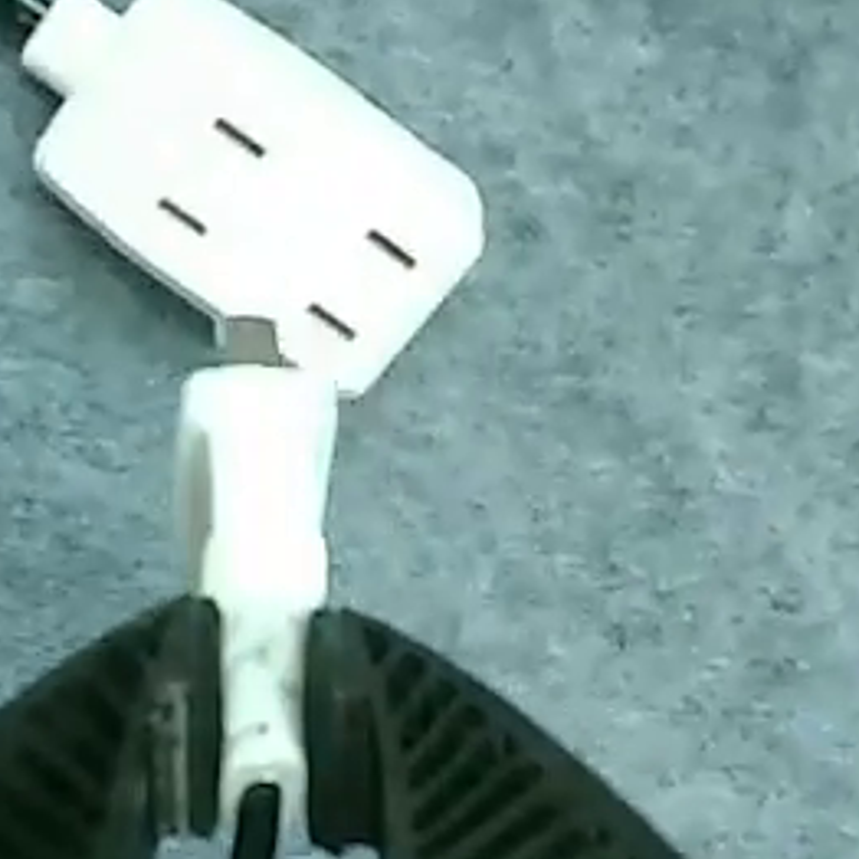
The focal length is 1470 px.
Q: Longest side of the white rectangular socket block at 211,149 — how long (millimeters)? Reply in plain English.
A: About 56 mm.
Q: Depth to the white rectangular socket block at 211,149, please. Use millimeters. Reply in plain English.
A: Approximately 168 mm.
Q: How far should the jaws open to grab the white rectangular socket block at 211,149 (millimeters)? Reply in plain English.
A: 31 mm or so.
